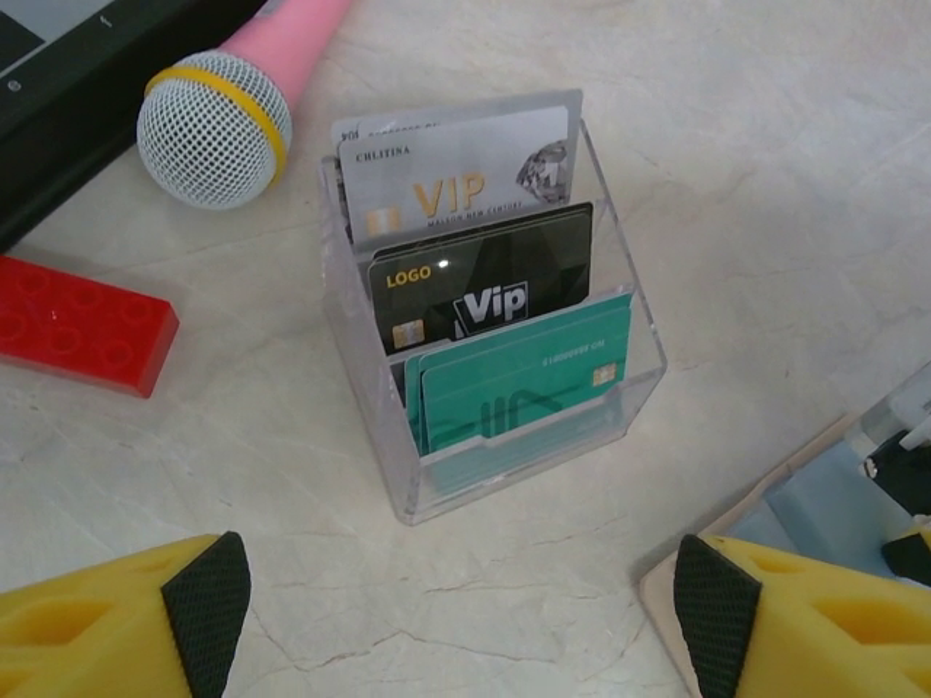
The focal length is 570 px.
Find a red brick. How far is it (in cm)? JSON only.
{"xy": [80, 327], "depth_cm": 18.6}
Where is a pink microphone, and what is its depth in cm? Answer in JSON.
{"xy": [233, 109], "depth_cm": 19.4}
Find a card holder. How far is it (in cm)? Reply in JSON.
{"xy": [495, 349], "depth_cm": 19.3}
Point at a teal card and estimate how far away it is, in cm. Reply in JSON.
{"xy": [524, 386], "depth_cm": 20.5}
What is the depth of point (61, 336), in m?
0.184
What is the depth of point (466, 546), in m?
0.216
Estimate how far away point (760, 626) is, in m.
0.069
